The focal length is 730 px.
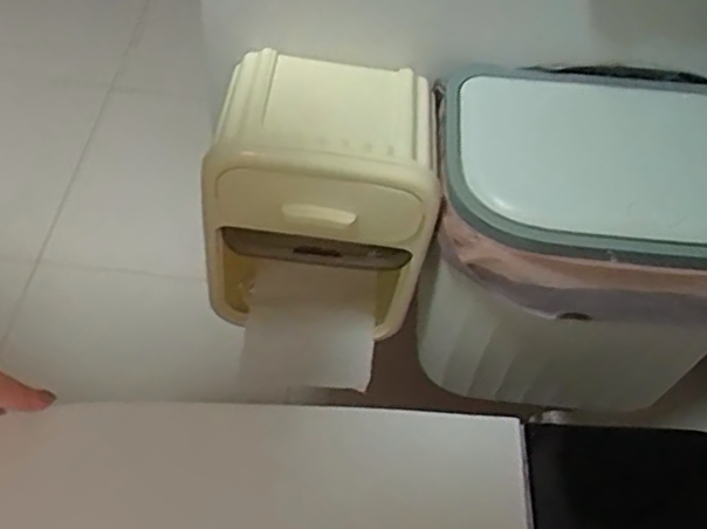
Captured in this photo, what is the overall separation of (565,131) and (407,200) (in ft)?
0.638

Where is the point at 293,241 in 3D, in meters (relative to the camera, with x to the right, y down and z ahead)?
(-0.043, -0.016, 0.528)

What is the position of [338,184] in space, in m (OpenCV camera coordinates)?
(-0.009, -0.052, 0.472)

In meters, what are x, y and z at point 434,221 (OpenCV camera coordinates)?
(0.056, -0.029, 0.501)

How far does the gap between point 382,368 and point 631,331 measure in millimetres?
218

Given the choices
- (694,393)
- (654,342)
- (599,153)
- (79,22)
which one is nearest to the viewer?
(654,342)

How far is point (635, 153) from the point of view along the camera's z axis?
23.94 inches

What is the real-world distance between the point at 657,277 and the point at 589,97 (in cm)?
15.8

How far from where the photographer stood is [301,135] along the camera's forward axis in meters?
0.480

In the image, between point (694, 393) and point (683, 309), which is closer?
point (683, 309)

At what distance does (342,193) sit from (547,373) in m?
0.269

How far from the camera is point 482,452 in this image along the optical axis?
18.75 inches

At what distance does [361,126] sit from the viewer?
48.7 centimetres

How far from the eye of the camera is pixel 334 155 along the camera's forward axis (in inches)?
18.63

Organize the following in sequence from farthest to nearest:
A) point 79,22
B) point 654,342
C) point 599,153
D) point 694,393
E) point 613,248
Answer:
point 79,22, point 694,393, point 599,153, point 654,342, point 613,248

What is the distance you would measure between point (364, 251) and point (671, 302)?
0.213 m

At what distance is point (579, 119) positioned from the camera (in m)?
0.584

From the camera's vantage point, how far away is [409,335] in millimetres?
640

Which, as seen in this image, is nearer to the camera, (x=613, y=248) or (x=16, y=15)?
(x=613, y=248)

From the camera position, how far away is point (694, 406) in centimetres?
69.0

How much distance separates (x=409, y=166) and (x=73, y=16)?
1201 millimetres

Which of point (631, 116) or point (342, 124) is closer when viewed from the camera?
point (342, 124)

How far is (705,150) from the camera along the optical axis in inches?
23.43
